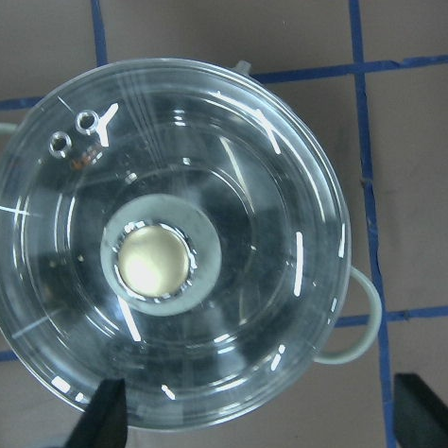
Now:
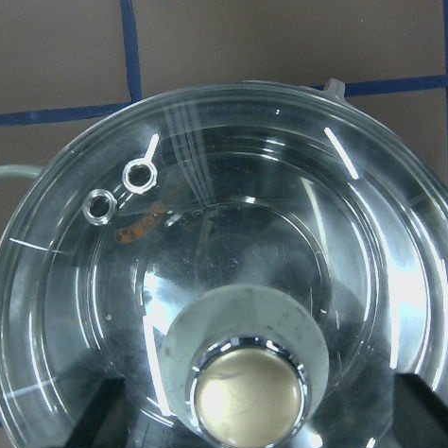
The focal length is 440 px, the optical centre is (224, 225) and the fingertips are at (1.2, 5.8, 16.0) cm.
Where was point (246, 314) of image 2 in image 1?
[158, 211]
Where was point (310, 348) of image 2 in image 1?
[206, 240]
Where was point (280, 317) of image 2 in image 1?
[184, 217]
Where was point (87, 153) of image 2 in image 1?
[53, 110]
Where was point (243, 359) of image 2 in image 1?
[150, 233]
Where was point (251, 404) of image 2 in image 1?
[154, 262]
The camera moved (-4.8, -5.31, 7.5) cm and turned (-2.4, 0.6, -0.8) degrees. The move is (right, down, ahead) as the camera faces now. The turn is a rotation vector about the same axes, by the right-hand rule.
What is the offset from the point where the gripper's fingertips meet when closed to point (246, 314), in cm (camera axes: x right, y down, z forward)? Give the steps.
Same point in image 1: (158, 211)
Lens distortion: small
With the camera's turn undone = (158, 211) rotated by (2.4, -0.6, 0.8) degrees = (153, 192)
Shift in y = 192 - 314 = -122 px
Pixels from centre = 192 - 225 = -33 px
Depth = (focal length * move down - pixels from centre * move ahead) / shift = (440 * (-5.31) - (-33) * 7.5) / (-122) = (-2336.4 - (-247.5)) / (-122) = -2088.9 / (-122) = 17.1 cm
Right of the camera = (x - centre x) * depth / focal length = (246 - 224) * 17.1 / 440 = 0.9 cm
Down from the camera = (y - centre y) * depth / focal length = (314 - 225) * 17.1 / 440 = 3.5 cm
From the fingertips = (right, down, depth) - fingertips = (0.9, 3.5, 17.1) - (1.2, 5.8, 16.0) = (-0.3, -2.3, 1.1) cm
Between the fingers? no
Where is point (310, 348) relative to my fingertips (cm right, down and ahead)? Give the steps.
Same point in image 1: (206, 240)
Lens distortion: small
With the camera's turn undone = (206, 240) rotated by (2.4, -0.6, 0.8) degrees = (201, 221)
Shift in y = 221 - 348 = -127 px
Pixels from centre = 221 - 225 = -4 px
Depth = (focal length * move down - pixels from centre * move ahead) / shift = (440 * (-5.31) - (-4) * 7.5) / (-127) = (-2336.4 - (-30)) / (-127) = -2306.4 / (-127) = 18.2 cm
Right of the camera = (x - centre x) * depth / focal length = (310 - 224) * 18.2 / 440 = 3.6 cm
Down from the camera = (y - centre y) * depth / focal length = (348 - 225) * 18.2 / 440 = 5.1 cm
From the fingertips = (right, down, depth) - fingertips = (3.6, 5.1, 18.2) - (1.2, 5.8, 16.0) = (2.4, -0.7, 2.2) cm
Between the fingers? no
